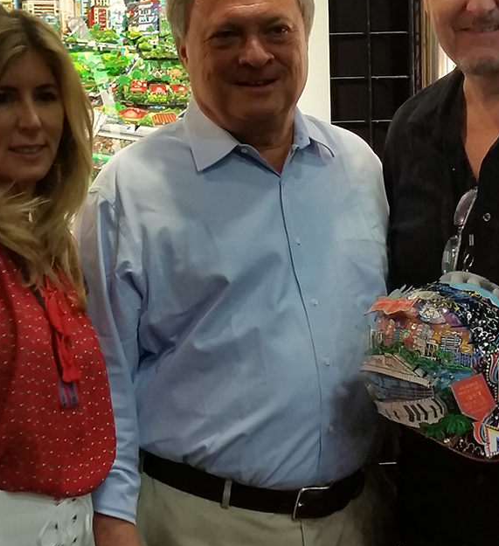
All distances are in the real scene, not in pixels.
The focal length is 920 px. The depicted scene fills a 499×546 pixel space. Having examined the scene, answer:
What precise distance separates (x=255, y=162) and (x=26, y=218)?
0.41 m

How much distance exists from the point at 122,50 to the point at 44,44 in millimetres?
669

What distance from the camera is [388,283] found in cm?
166

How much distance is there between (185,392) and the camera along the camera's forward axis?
5.03 ft

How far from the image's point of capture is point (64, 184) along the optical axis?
1474 millimetres

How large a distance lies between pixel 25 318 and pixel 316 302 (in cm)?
49

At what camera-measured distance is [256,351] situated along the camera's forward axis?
1.52m

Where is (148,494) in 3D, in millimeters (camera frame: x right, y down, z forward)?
(-174, 382, 1568)

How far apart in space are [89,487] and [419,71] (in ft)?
4.03

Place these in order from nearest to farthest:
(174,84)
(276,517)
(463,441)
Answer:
(463,441) < (276,517) < (174,84)

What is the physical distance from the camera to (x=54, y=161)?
1.48 meters

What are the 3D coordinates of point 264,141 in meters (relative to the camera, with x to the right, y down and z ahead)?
(0.03, -0.23, 1.63)

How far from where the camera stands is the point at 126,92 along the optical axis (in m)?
2.08

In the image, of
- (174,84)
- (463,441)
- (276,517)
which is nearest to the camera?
(463,441)

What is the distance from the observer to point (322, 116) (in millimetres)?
2041

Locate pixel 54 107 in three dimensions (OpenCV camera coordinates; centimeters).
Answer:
(-30, -25, 144)

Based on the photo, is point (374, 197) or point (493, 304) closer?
point (493, 304)

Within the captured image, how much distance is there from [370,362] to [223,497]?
1.22ft

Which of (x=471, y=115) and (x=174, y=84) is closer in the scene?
(x=471, y=115)

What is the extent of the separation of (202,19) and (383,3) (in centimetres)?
69

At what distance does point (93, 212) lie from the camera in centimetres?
157

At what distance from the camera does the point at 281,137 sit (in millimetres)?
1645
